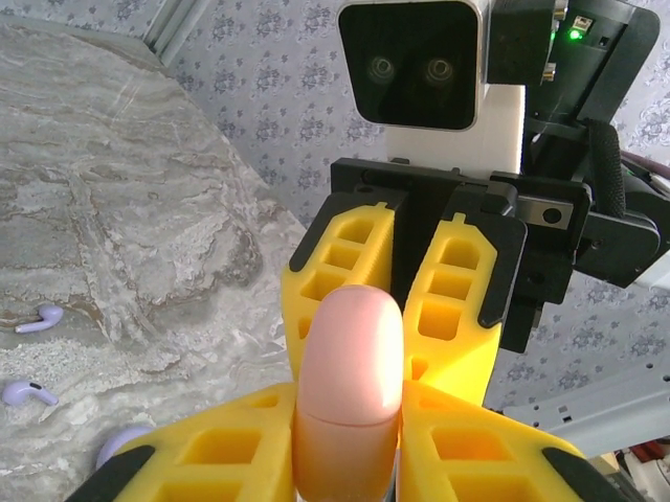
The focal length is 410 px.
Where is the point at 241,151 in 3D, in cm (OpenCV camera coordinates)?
(-18.7, -19.0, 77.5)

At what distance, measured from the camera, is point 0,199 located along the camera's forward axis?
0.349 meters

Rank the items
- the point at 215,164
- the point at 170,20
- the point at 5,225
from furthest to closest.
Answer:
the point at 170,20 > the point at 215,164 > the point at 5,225

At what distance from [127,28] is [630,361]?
1010mm

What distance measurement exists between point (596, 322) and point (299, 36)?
688mm

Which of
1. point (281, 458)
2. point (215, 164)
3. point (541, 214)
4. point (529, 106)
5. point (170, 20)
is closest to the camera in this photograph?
point (281, 458)

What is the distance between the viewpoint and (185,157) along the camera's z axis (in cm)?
57.4

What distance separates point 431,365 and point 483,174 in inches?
3.62

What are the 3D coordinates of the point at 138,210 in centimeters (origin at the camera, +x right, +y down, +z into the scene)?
(-22.4, -4.5, 45.4)

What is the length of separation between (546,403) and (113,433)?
0.402 metres

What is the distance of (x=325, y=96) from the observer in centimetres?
69.5

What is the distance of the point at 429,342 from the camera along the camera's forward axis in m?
0.104

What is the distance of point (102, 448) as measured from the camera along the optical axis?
291 mm

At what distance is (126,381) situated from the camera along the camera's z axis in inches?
13.17

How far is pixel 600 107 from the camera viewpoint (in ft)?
0.637

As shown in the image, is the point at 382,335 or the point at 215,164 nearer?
the point at 382,335

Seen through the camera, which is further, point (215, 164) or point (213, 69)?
point (213, 69)

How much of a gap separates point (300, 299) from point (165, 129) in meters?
0.551

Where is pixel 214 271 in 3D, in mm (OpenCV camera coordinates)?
(-148, 23, 482)

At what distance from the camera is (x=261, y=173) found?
777 millimetres

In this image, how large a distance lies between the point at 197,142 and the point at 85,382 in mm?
406

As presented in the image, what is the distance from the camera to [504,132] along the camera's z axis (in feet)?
0.486
